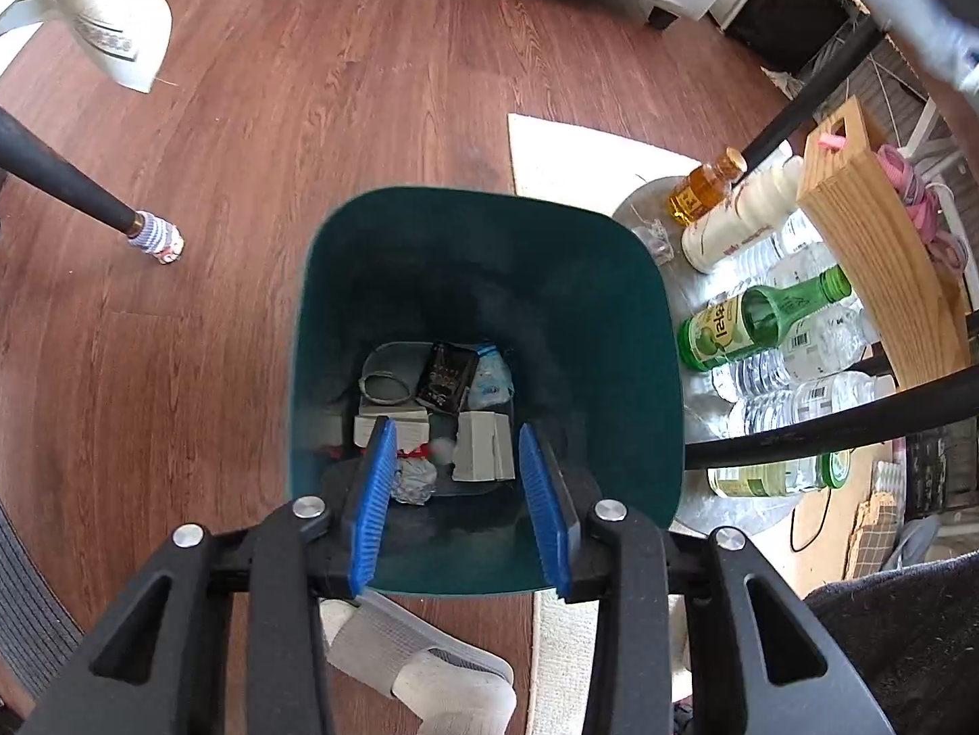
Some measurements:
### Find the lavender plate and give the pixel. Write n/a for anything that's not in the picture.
n/a

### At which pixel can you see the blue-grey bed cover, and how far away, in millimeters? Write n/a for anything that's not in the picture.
n/a

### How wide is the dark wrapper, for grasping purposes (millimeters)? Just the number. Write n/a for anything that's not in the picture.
54

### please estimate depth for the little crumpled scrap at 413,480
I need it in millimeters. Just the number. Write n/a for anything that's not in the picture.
421

